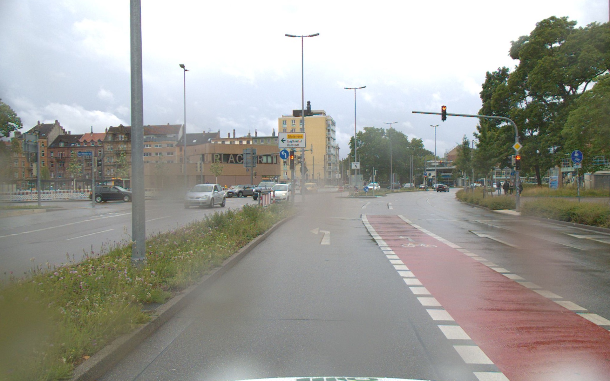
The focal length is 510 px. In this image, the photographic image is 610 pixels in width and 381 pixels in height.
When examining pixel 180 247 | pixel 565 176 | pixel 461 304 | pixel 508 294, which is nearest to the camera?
pixel 461 304

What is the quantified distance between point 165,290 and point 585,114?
27620 mm

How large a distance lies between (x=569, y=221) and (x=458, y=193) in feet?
110

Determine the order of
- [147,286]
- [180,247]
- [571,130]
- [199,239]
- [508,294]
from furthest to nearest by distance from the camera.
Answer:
[571,130]
[199,239]
[180,247]
[508,294]
[147,286]

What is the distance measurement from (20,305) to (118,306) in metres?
1.13

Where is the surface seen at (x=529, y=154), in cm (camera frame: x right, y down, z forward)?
(2546, -362, 5942)

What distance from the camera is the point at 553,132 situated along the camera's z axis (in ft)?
187

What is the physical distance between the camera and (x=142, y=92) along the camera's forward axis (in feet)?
26.3

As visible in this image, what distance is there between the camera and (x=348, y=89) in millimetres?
59913

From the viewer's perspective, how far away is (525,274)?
29.6 ft

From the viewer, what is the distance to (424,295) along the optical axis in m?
7.18

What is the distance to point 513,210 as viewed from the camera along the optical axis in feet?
98.9

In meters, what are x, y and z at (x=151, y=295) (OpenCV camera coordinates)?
(-1.71, 1.11, 5.54)

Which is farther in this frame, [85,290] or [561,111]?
[561,111]

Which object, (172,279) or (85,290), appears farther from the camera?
(172,279)

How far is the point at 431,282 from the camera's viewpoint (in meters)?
8.20

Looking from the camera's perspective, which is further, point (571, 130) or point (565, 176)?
point (565, 176)

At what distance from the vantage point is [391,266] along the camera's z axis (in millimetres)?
9719

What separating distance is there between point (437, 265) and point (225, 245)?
170 inches

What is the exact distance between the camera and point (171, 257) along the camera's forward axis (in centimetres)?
812

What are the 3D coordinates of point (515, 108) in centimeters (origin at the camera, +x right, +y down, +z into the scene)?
(2400, -881, 6001)

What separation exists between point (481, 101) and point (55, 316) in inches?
2725

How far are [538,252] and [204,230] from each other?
7.86m
